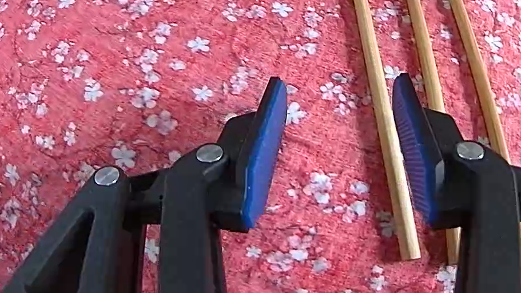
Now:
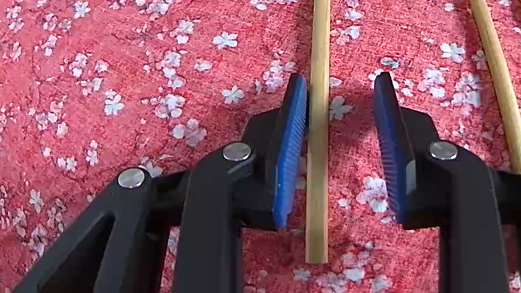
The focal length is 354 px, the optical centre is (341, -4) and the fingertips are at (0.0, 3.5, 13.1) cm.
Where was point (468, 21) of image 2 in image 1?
[411, 49]
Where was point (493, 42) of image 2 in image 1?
[431, 68]
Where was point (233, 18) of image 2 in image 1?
[206, 25]
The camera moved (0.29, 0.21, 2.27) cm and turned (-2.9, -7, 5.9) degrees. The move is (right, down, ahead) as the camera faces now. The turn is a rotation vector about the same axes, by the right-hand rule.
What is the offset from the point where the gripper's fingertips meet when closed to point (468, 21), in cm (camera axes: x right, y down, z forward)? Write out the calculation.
Same point in image 1: (411, 49)
Lens distortion: small
Corrected for the turn = (411, 49) rotated by (2.9, 7, -5.9) degrees = (461, 22)
Parallax in x = 461 - 468 = -7 px, too small to triangulate
Depth: about 14.9 cm
Right of the camera: about 5.6 cm
Down from the camera: about 1.1 cm
Offset = (right, down, depth) - fingertips = (5.6, 1.1, 14.9) - (0.0, 3.5, 13.1) = (5.6, -2.4, 1.8) cm
Between the fingers? no
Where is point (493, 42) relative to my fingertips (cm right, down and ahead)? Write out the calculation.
Same point in image 1: (431, 68)
Lens distortion: too large to triangulate
Depth: about 13.6 cm
Right of the camera: about 6.3 cm
Down from the camera: about 1.9 cm
Offset = (right, down, depth) - fingertips = (6.3, 1.9, 13.6) - (0.0, 3.5, 13.1) = (6.3, -1.6, 0.5) cm
Between the fingers? no
